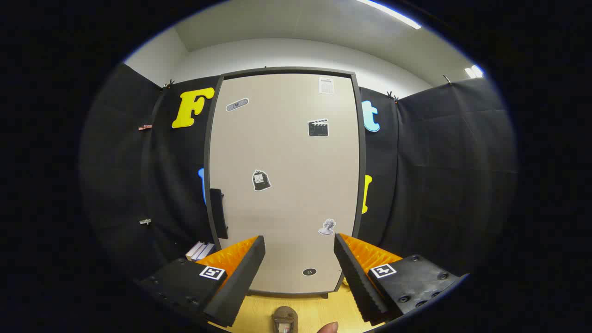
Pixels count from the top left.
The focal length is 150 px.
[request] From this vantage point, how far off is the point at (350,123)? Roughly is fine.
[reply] 33 cm.
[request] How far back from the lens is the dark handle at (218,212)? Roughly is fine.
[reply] 35 cm.
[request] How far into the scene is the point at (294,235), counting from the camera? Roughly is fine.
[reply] 36 cm.
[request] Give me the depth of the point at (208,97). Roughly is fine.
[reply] 74 cm.
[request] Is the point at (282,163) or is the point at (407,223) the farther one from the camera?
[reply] The point at (407,223).
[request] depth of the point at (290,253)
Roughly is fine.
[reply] 36 cm.
